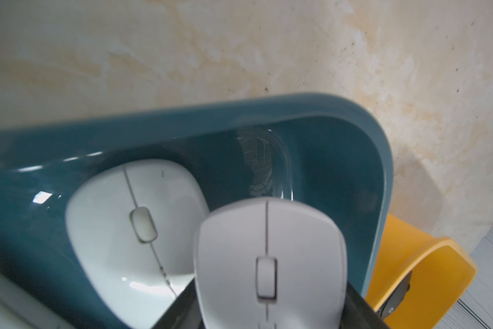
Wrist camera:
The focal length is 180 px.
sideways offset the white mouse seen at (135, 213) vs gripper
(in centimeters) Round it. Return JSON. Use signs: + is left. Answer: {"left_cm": 6}
